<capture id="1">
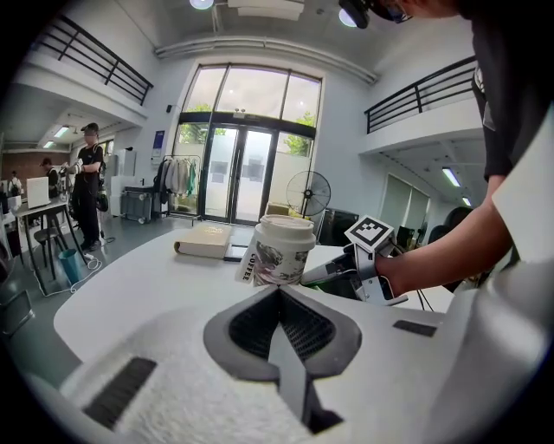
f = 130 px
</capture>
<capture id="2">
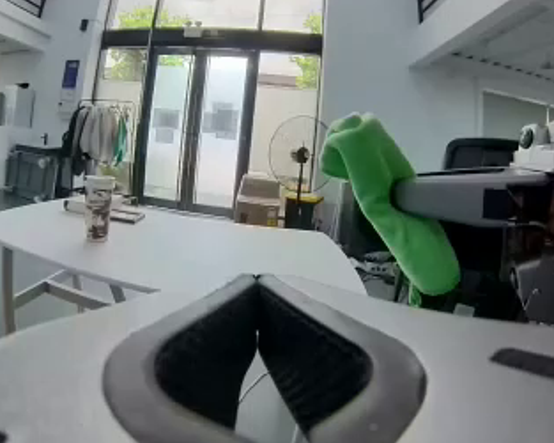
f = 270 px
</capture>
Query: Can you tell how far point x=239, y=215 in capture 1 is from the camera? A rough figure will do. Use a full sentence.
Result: Judging by eye, point x=239, y=215 in capture 1 is 3.2 m from the camera.
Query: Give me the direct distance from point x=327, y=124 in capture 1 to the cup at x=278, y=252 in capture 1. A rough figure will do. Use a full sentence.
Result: The distance of point x=327, y=124 in capture 1 from the cup at x=278, y=252 in capture 1 is about 3.6 m.
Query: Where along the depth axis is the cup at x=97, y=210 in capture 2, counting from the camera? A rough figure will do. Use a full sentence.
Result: The picture puts the cup at x=97, y=210 in capture 2 at a depth of 0.7 m.
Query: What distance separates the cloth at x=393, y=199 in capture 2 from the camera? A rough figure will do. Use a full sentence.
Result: The cloth at x=393, y=199 in capture 2 lies at roughly 0.2 m from the camera.
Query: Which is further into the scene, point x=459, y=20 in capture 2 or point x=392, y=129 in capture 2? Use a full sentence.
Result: Of point x=459, y=20 in capture 2 and point x=392, y=129 in capture 2, the one sitting further away is point x=392, y=129 in capture 2.
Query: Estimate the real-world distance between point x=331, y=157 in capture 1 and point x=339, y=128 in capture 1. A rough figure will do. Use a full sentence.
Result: The distance from point x=331, y=157 in capture 1 to point x=339, y=128 in capture 1 is 0.8 m.
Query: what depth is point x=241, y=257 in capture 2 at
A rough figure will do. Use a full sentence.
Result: Point x=241, y=257 in capture 2 lies at roughly 0.8 m from the camera.
